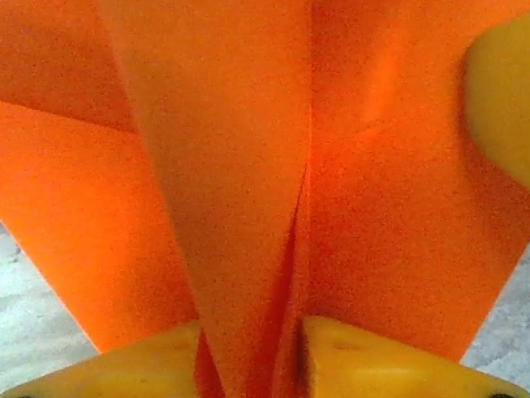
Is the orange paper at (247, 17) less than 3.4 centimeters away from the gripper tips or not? no
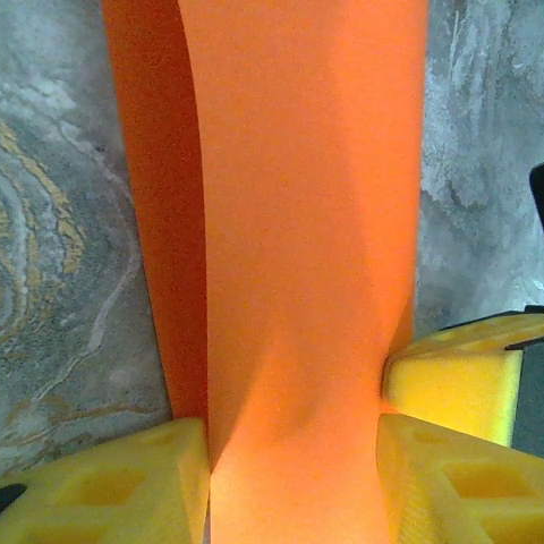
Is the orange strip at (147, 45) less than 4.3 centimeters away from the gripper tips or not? no
